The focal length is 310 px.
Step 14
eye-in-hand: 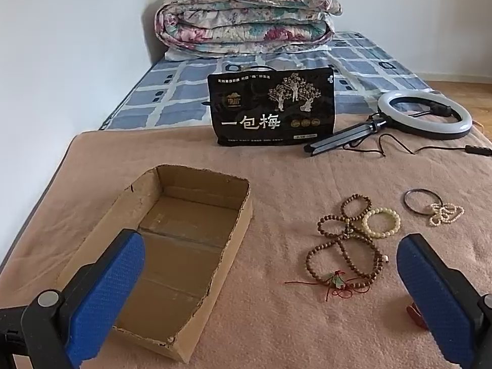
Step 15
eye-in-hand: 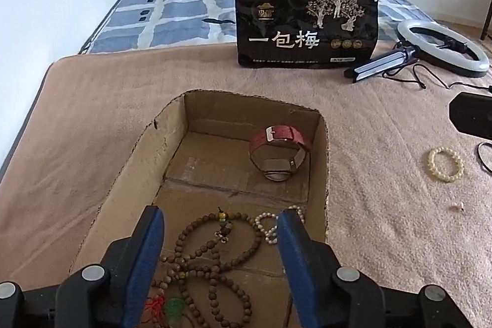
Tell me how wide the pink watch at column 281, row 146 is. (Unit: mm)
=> 58
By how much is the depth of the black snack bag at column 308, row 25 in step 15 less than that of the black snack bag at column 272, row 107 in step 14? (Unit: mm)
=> 143
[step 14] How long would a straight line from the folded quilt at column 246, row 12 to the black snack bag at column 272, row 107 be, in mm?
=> 724
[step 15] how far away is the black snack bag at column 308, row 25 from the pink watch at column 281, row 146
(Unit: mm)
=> 252
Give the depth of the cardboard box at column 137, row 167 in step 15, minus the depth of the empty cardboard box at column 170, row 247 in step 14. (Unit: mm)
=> -114
